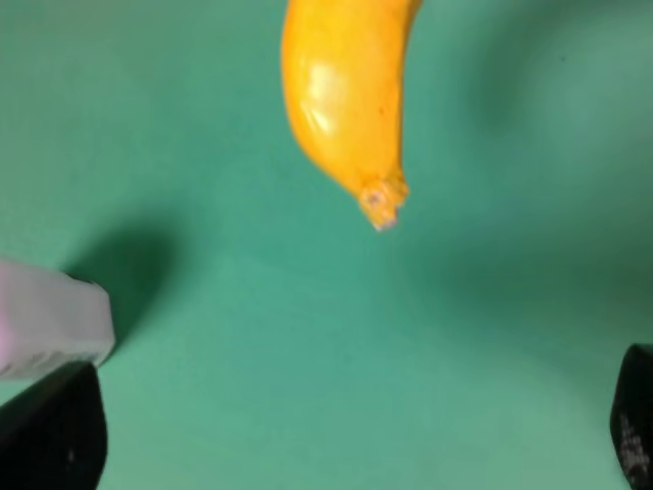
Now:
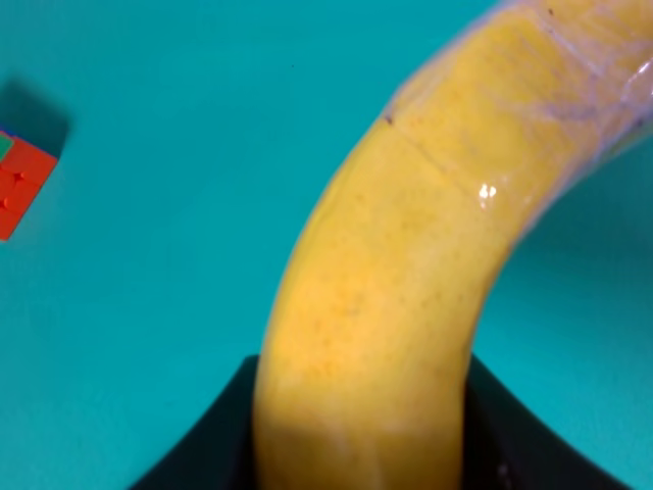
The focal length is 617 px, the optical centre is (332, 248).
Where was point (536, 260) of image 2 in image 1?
[491, 147]
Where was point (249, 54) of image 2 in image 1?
out of view
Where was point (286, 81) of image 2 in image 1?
out of view
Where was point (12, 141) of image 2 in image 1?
out of view
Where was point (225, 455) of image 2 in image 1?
on the gripper
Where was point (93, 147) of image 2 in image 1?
out of view
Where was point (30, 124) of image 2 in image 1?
out of view
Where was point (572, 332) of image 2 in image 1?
[499, 207]
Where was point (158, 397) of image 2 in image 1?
[158, 158]
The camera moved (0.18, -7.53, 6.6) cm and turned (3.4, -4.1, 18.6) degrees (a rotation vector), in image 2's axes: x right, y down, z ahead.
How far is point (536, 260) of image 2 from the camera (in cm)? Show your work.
Same point in image 1: (491, 147)
Lens distortion: small
With the camera's turn undone = (491, 147) rotated by (-3.4, 4.1, -18.6) degrees = (501, 129)
Disparity in y = 129 − 260 = -131 px
Pixels from centre = 129 − 248 = -119 px
Depth = (focal length × move down − pixels from centre × move ahead) / disparity = (617 × (-7.53) − (-119) × 6.6) / (-131) = (-4646.01 − (-785.4)) / (-131) = -3860.61 / (-131) = 29.5 cm
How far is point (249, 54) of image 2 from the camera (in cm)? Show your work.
Same point in image 1: out of view, so can't triangulate
Depth by eye ≈ 33.6 cm
